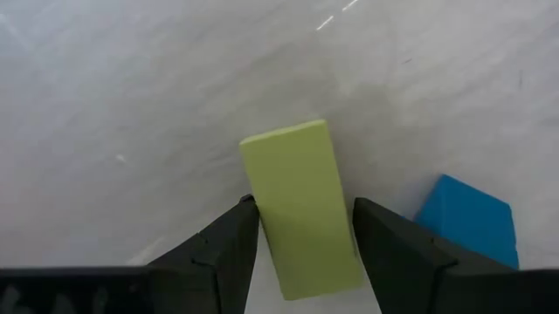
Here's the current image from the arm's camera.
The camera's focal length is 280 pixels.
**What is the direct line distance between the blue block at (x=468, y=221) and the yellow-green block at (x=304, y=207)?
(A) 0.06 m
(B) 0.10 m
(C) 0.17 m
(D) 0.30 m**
A

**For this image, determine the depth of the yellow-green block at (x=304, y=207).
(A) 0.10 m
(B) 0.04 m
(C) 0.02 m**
A

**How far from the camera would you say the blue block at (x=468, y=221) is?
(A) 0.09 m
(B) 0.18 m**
A

